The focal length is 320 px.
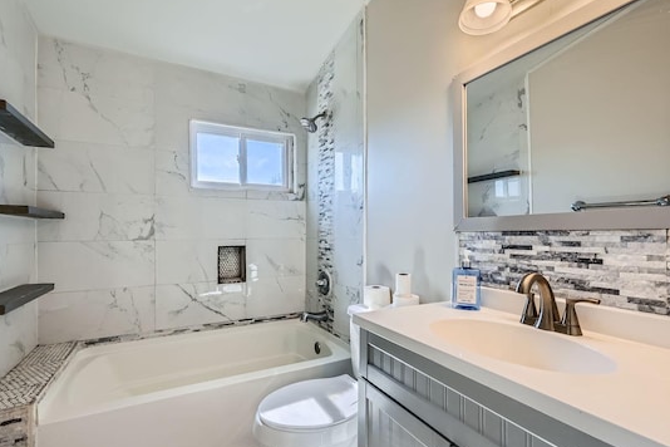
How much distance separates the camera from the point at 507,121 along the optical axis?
1.14 metres

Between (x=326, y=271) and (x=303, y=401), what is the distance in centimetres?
112

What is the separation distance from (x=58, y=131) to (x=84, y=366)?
4.92 feet

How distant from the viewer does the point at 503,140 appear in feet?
3.80

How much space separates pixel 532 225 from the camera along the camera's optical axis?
1030 mm

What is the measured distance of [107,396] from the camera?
1951 mm

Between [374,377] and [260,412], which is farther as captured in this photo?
[260,412]

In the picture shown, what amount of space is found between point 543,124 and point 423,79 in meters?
0.63

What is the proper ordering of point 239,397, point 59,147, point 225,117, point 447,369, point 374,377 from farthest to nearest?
point 225,117 → point 59,147 → point 239,397 → point 374,377 → point 447,369

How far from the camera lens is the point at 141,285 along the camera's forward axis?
88.3 inches

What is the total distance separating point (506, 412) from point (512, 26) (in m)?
1.18

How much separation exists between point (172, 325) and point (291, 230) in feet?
3.83

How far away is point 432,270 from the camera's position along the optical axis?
4.69 ft

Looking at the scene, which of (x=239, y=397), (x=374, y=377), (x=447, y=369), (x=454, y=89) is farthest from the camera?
(x=239, y=397)

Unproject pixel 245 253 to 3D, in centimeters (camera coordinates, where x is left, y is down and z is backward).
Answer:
(74, 25, -260)

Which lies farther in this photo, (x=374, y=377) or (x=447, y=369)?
(x=374, y=377)

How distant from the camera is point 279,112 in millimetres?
2761

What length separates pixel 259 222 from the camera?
8.67ft

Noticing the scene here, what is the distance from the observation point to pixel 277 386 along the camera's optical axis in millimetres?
1723

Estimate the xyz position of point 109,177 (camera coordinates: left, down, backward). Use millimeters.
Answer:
(1553, -312, -2179)

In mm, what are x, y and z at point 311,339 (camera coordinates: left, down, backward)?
(181, 893, -2428)

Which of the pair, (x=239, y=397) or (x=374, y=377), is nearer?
(x=374, y=377)

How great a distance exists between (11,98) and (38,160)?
1.48 ft
